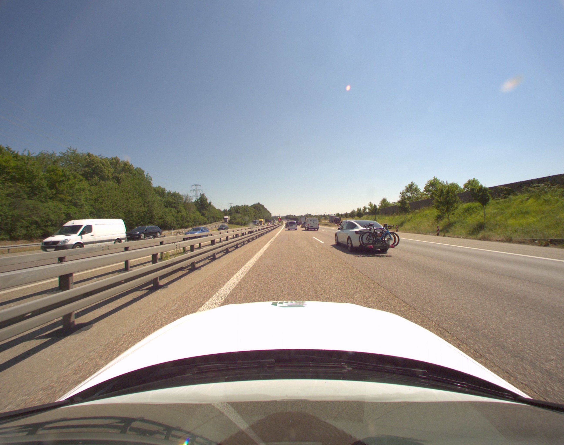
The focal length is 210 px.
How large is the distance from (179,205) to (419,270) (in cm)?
8558

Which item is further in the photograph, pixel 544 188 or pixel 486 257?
pixel 544 188

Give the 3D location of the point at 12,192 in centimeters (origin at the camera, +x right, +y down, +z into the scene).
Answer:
(-3512, -369, 2708)

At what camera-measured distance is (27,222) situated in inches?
1042

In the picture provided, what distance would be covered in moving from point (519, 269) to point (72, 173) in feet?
197

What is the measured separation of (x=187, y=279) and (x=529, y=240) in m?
19.8

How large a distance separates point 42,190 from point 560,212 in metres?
56.9

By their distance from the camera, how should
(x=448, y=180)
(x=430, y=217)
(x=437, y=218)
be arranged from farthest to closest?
(x=430, y=217) > (x=437, y=218) > (x=448, y=180)

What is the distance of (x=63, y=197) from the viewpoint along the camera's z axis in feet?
106

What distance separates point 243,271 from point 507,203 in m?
29.3

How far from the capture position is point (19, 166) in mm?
27884

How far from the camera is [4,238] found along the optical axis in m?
23.8

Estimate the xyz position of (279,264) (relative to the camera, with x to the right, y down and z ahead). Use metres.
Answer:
(-0.22, 1.59, 7.86)

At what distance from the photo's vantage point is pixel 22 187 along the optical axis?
27.6 metres

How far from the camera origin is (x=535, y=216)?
17.8 metres

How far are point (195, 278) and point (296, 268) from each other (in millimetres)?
3081

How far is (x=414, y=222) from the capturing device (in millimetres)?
38055

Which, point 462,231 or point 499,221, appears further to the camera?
point 462,231

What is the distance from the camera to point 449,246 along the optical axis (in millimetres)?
12253

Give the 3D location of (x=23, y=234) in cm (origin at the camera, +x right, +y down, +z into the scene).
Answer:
(-3169, 155, 2547)

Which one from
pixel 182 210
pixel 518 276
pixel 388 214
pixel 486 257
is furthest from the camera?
pixel 182 210

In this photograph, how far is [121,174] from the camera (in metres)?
50.8

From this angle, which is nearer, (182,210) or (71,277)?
(71,277)
